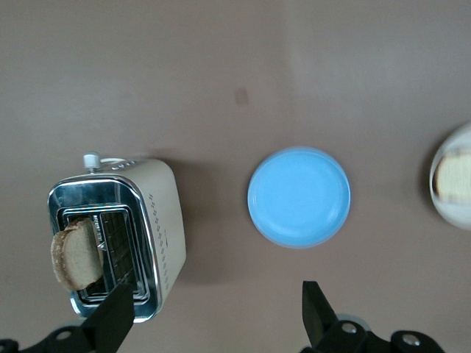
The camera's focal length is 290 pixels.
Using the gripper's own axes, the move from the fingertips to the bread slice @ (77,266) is 22.4 cm to the left, 8.6 cm down and 24.1 cm forward.
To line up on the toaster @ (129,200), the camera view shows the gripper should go up.
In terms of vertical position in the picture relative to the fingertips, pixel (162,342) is further down.
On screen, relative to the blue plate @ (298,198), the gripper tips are lower.
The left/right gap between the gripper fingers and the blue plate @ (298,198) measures 13.2 cm to the right.
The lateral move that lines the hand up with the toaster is 14.6 cm to the left.
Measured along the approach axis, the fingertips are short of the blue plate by 41.1 cm.
